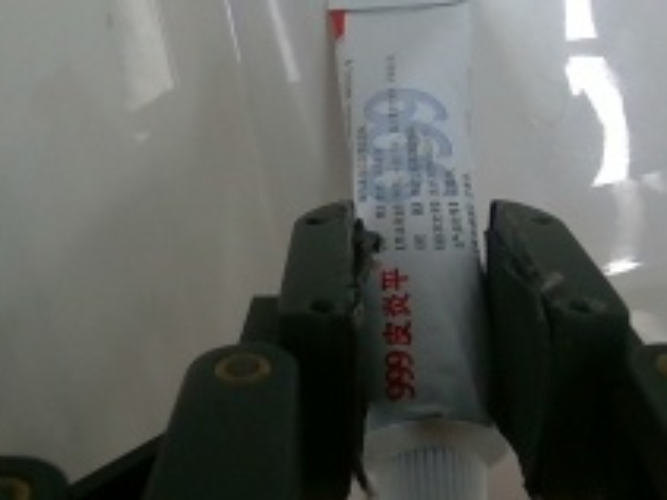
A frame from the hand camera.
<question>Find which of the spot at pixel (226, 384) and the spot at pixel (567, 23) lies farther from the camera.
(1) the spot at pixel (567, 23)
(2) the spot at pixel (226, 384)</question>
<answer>1</answer>
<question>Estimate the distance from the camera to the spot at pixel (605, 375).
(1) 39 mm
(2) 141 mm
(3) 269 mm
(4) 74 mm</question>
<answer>4</answer>
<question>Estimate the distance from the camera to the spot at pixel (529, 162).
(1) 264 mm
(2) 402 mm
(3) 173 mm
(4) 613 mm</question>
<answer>3</answer>
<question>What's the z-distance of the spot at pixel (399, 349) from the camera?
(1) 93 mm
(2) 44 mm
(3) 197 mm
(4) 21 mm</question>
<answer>1</answer>
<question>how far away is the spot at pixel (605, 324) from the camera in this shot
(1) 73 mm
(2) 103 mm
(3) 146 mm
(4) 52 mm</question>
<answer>1</answer>
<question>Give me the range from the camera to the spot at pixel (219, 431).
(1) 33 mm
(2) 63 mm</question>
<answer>2</answer>
